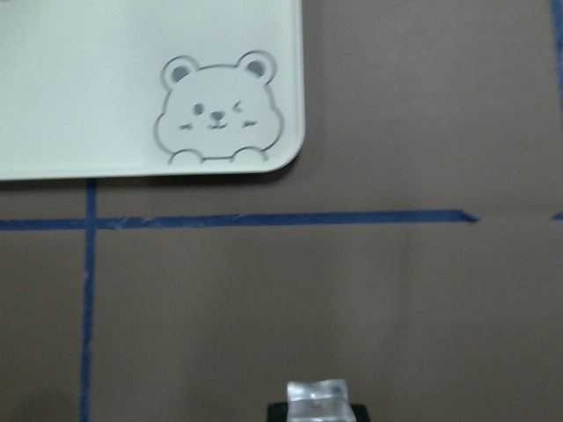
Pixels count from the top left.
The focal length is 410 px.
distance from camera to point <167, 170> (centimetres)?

~34.5 cm

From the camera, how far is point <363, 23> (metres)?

~0.345 m

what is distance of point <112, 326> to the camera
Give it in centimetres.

~34.7 cm

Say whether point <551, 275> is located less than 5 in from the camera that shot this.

No

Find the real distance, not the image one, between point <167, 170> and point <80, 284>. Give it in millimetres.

~126 mm

